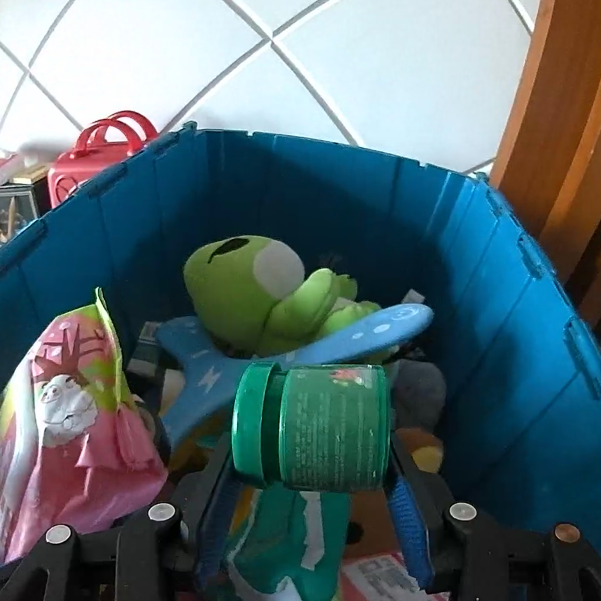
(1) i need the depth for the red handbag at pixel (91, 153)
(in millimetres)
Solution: 499 mm.
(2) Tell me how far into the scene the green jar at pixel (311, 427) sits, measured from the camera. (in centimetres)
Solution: 9.3 cm.
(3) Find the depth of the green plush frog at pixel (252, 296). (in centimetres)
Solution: 28.8 cm.
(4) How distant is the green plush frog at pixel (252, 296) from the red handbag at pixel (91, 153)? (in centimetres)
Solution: 51.6 cm.
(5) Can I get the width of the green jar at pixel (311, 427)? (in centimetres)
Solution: 4.2 cm.
